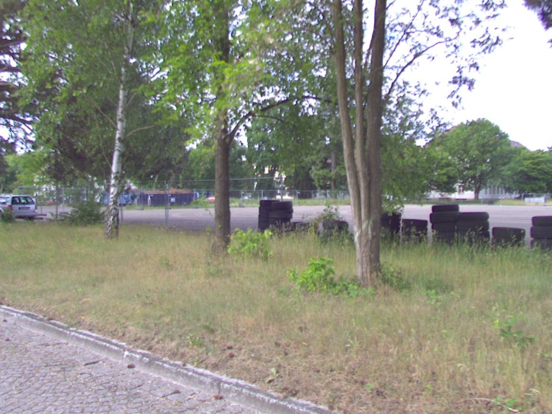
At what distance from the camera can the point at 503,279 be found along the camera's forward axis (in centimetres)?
708

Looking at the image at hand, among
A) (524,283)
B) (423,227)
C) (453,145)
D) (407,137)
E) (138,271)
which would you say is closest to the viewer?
(453,145)

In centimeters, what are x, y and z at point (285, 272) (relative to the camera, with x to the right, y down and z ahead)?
(14, 100, 844)

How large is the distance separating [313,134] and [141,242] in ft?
17.0

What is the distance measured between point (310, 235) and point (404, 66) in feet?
15.4

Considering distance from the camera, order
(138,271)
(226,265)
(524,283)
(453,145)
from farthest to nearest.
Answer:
(138,271), (226,265), (524,283), (453,145)

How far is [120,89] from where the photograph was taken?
13.3 meters

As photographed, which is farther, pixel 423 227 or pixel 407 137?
pixel 423 227

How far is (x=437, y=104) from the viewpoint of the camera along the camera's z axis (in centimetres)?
639

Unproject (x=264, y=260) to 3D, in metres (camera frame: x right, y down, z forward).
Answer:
(-0.19, 0.88, 9.00)

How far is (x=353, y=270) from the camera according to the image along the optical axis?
7.51 m

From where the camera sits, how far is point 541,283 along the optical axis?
6.99 metres

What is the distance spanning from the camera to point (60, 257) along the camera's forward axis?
10343mm

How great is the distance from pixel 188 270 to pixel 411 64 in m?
4.61

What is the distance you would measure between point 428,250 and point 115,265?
18.6 ft

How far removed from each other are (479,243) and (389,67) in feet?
14.3

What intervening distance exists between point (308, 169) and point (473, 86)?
394 cm

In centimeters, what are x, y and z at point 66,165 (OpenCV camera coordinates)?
(-1151, -222, 2900)

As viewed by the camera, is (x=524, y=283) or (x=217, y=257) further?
(x=217, y=257)

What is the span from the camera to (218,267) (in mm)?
8258

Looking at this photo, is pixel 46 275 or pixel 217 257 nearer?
pixel 46 275

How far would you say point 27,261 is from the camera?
9.53 meters

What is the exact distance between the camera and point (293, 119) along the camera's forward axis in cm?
980
